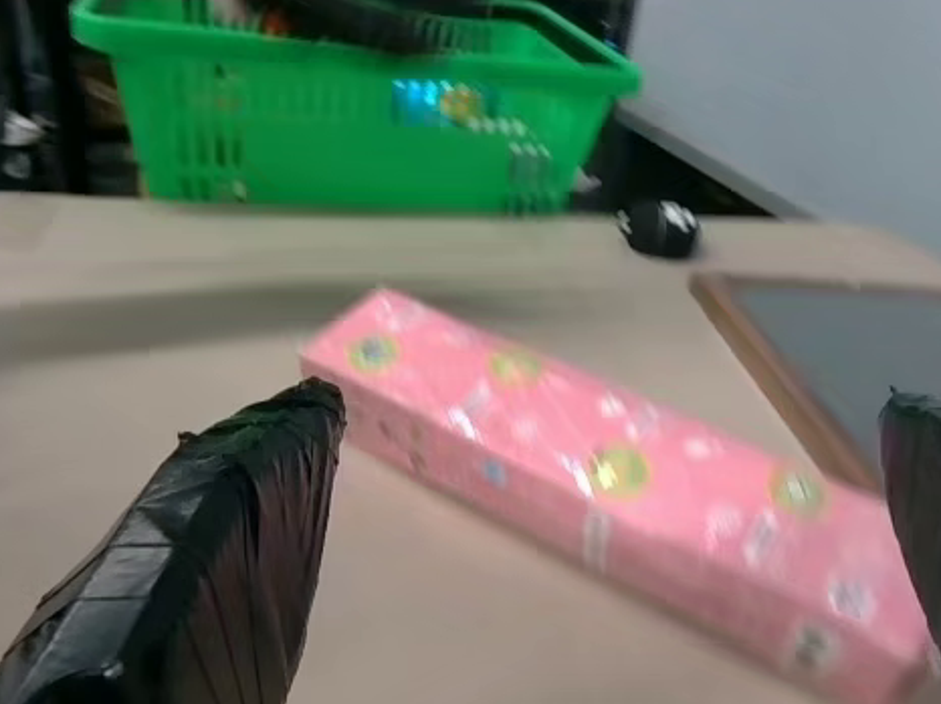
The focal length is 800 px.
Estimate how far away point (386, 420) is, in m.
0.343
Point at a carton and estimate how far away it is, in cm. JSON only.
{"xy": [620, 497], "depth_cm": 29.1}
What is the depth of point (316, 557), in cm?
9.4
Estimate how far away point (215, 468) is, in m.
0.073
